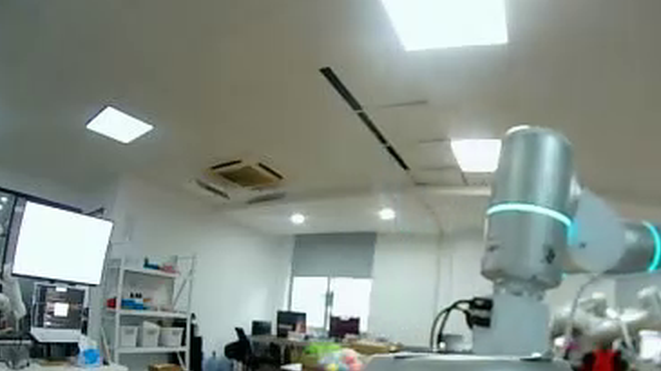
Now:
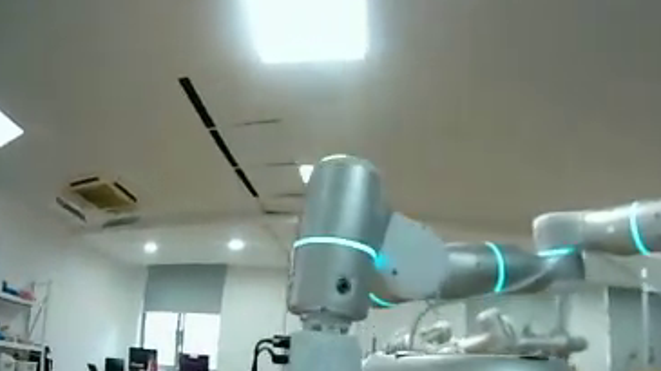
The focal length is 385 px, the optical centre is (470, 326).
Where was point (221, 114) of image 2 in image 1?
[367, 98]
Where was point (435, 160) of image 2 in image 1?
[584, 134]
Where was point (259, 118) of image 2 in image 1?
[406, 100]
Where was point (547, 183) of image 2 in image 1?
out of view
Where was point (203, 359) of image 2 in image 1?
[354, 321]
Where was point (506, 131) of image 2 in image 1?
[651, 107]
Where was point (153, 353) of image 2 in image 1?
[301, 316]
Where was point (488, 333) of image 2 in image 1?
[647, 310]
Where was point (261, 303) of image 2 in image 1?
[415, 267]
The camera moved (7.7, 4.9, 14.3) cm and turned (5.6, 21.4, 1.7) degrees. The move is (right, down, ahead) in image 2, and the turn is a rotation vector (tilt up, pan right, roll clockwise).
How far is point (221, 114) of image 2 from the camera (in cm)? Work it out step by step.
Same point in image 1: (367, 98)
Lens distortion: too large to triangulate
Depth ≈ 188.0 cm
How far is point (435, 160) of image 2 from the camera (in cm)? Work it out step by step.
Same point in image 1: (584, 134)
Lens distortion: too large to triangulate
Depth ≈ 281.7 cm
